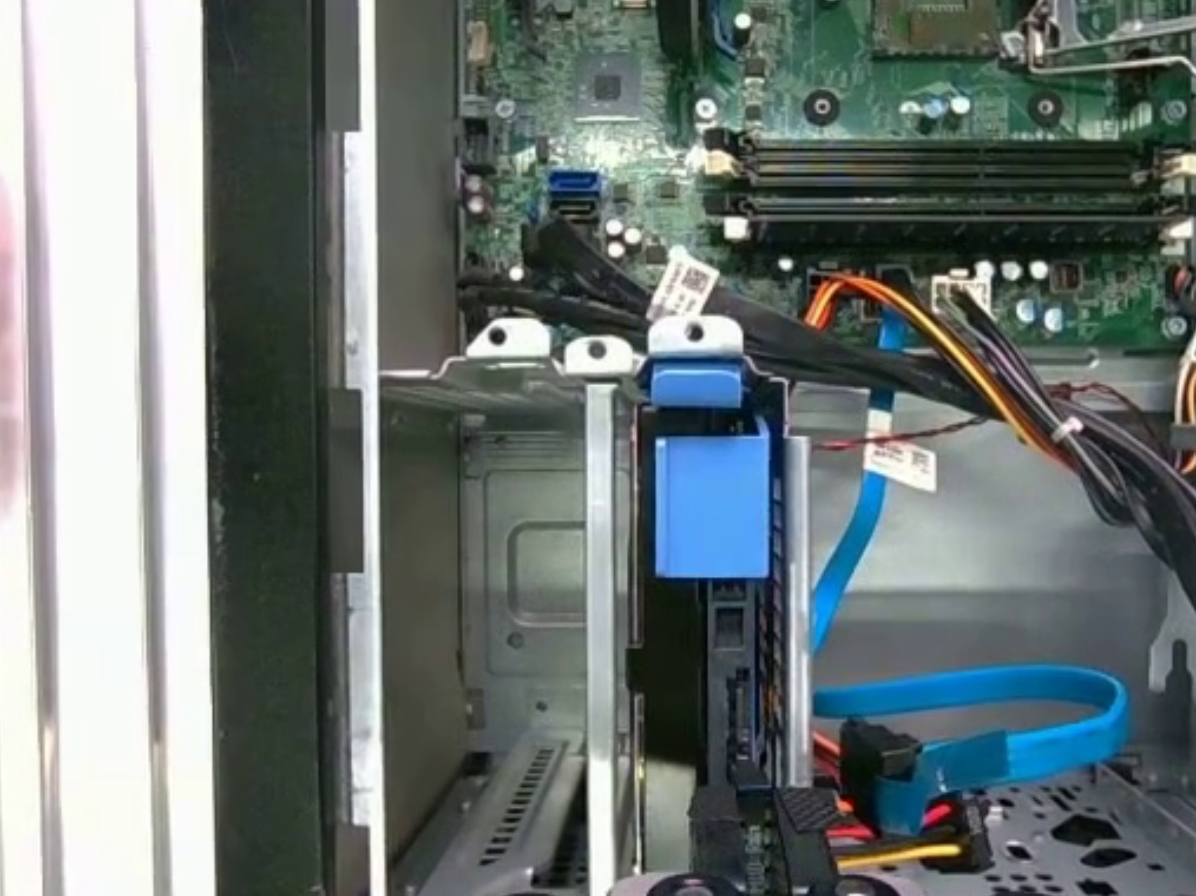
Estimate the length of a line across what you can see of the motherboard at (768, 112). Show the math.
True size ≈ 24.5 cm
Edges: (464, 102), (1192, 126)
Apparent size = √((1192 - 464)² + (126 - 102)²) = 728 px
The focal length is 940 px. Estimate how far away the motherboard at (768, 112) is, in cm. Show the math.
Distance from the camera = focal length · true size / apparent size = 940 · 24.5 / 728 = 31.6 cm
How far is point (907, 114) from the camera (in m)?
0.313
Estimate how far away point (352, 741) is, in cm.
16.4
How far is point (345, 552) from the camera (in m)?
0.162
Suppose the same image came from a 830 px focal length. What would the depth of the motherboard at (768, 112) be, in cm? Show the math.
Distance from the camera = focal length · true size / apparent size = 830 · 24.5 / 728 = 27.9 cm
